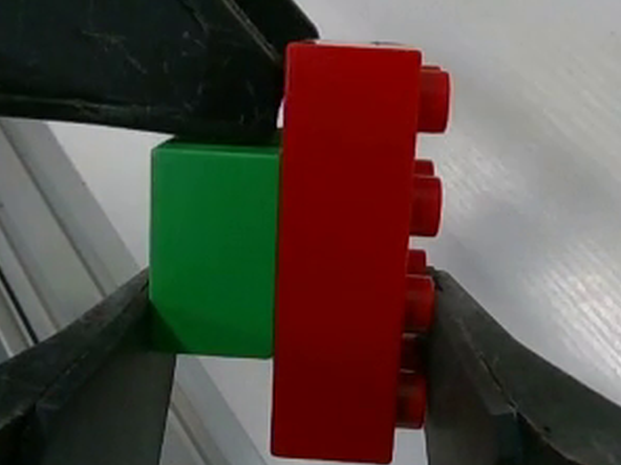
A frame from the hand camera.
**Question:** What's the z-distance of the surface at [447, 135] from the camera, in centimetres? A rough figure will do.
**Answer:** I'd say 33 centimetres.

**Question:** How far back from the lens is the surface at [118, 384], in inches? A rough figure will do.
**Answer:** 4 inches, roughly.

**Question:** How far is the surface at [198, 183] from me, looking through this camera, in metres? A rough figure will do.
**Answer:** It's roughly 0.12 metres from the lens.

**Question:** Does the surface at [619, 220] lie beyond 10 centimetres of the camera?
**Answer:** Yes.

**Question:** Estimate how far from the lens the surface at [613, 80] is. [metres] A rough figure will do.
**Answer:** That's 0.30 metres.

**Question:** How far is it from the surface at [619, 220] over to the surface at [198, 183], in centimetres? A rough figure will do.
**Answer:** 21 centimetres or so.

